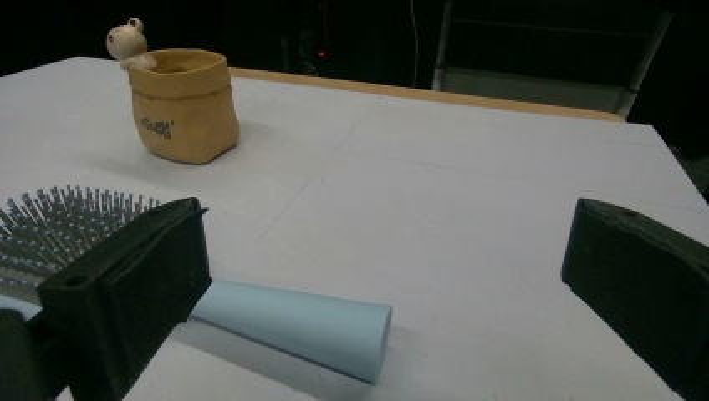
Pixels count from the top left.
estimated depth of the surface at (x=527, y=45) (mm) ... 1475
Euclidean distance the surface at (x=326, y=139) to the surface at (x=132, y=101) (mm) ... 161
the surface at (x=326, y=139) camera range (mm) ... 338
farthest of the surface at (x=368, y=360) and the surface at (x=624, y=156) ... surface at (x=624, y=156)
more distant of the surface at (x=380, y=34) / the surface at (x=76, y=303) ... surface at (x=380, y=34)
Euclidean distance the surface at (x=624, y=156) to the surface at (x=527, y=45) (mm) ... 1384
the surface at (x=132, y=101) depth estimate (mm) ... 283
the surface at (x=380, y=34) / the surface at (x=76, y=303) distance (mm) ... 1769
